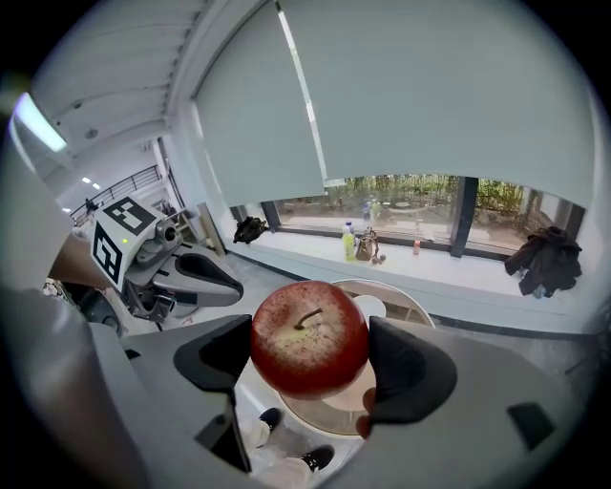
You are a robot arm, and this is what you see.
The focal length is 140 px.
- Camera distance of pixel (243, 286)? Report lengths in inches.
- Around 66.9 inches.
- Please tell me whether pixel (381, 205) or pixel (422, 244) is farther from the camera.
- Pixel (381, 205).
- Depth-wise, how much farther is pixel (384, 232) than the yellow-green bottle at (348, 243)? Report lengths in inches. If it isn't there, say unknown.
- Around 6.2 inches.
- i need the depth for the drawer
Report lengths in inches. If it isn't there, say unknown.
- unknown
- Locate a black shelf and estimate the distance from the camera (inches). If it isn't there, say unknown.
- unknown
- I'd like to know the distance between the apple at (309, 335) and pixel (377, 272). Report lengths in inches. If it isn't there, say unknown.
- Around 35.6 inches.
